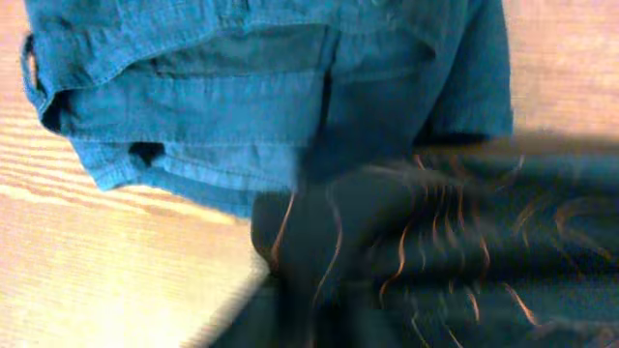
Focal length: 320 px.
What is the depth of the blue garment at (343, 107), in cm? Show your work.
Physical span ≈ 25.6 cm
Opposite edges: (37, 107), (510, 107)
Span in pixels = 510 − 37 = 473 px
Distance = focal length × physical span / span in pixels = 320 × 25.6 / 473 = 17.3 cm
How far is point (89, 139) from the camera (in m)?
0.182
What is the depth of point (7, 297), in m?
0.281
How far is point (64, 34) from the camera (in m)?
0.169
